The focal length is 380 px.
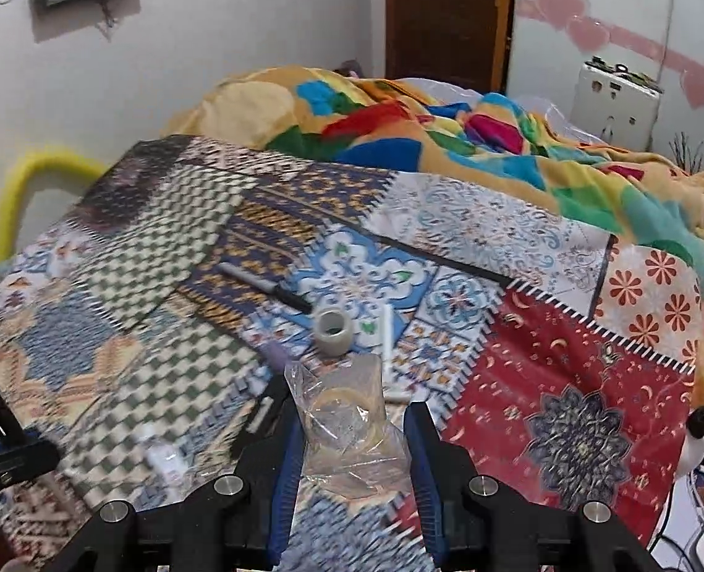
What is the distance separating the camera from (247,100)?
632 millimetres

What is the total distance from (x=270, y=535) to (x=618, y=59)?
2.053 meters

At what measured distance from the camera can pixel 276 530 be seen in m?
0.064

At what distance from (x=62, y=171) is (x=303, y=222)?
1063 millimetres

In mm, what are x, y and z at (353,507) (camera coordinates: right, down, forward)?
(1, 153, 233)

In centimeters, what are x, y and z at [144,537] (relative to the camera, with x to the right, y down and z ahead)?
(-4.2, 4.9, 5.6)

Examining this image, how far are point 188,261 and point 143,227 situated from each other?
0.134 m

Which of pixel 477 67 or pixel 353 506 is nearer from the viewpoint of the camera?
pixel 353 506

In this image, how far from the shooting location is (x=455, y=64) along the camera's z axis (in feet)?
7.256

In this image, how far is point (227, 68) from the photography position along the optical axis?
56.90 inches

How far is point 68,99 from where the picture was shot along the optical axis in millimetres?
872

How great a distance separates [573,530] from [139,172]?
0.716 m

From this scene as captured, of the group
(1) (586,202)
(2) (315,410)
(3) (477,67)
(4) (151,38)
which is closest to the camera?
(2) (315,410)

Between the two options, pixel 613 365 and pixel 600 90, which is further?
pixel 600 90

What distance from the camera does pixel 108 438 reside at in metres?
0.267

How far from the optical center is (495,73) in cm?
164.6

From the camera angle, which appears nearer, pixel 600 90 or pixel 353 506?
pixel 353 506

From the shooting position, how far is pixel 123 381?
0.314 m

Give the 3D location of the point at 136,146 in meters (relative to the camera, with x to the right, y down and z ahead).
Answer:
(-0.426, -0.287, 0.639)

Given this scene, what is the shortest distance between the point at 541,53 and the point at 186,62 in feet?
5.227

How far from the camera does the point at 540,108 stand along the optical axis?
827 mm

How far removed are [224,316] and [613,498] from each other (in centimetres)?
40.4

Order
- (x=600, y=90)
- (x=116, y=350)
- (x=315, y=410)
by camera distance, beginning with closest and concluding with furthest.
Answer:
1. (x=315, y=410)
2. (x=116, y=350)
3. (x=600, y=90)
